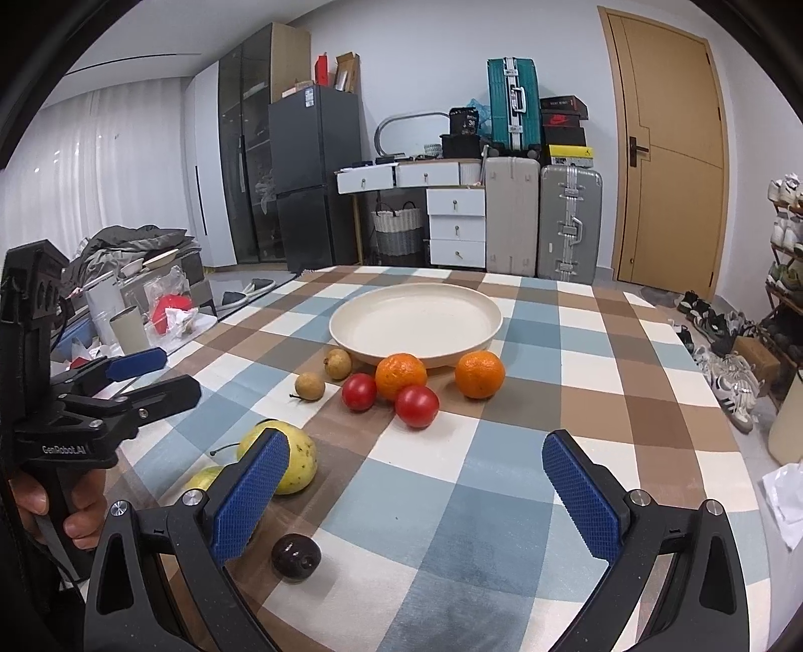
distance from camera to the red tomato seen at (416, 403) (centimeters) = 23
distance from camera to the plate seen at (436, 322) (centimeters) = 39
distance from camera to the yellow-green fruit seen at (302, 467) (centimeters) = 17
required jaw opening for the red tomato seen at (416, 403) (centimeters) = 3
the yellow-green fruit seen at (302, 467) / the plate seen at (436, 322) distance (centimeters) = 26
